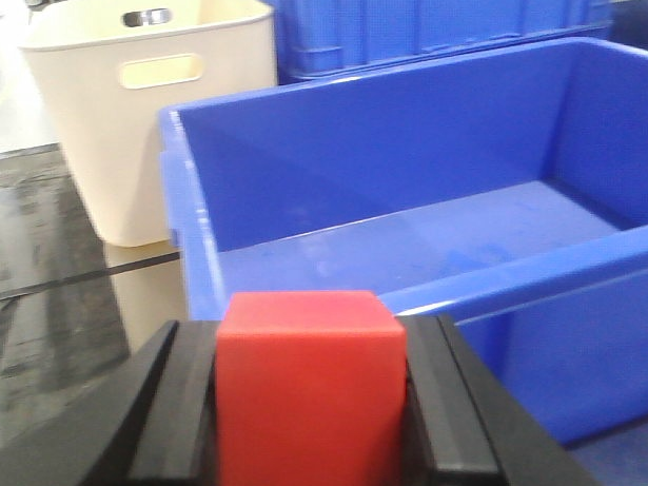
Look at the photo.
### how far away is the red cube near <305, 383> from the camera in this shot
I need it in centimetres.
Around 9 centimetres.

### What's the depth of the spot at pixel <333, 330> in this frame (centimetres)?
Depth: 9 centimetres.

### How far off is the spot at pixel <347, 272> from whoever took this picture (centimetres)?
It's about 52 centimetres away.

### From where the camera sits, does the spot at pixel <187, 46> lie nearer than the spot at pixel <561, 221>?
Yes

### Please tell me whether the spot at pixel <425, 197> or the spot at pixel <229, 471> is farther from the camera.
the spot at pixel <425, 197>

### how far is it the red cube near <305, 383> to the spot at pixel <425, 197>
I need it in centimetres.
About 54 centimetres apart.

